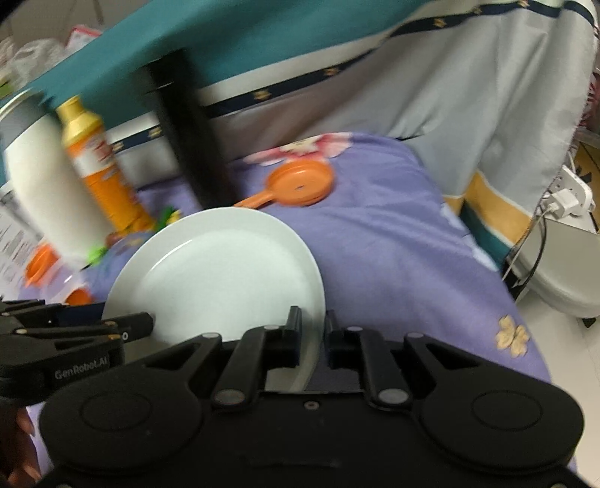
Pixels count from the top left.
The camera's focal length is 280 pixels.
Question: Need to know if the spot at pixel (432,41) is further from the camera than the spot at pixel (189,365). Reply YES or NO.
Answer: YES

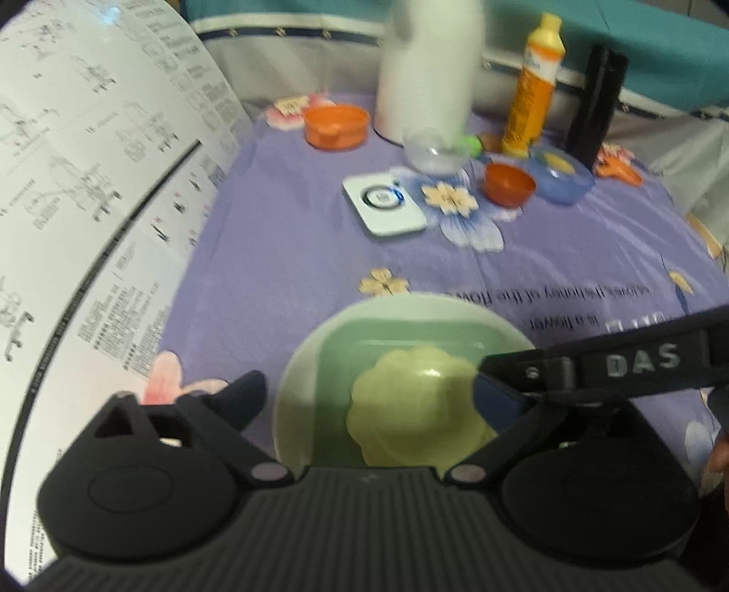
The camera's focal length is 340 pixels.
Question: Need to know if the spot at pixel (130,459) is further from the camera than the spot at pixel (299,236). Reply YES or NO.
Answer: NO

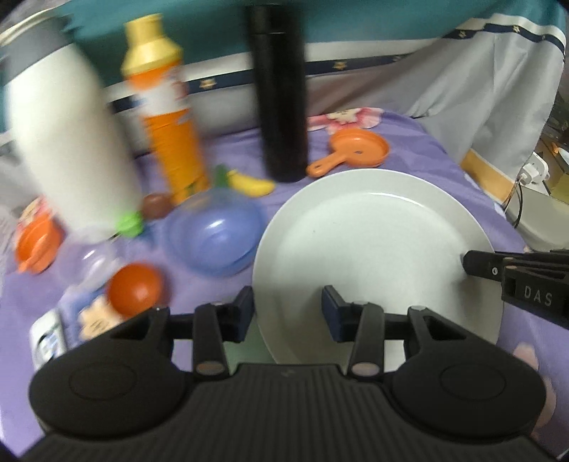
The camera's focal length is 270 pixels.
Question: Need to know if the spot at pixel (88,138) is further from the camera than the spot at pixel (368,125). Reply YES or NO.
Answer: NO

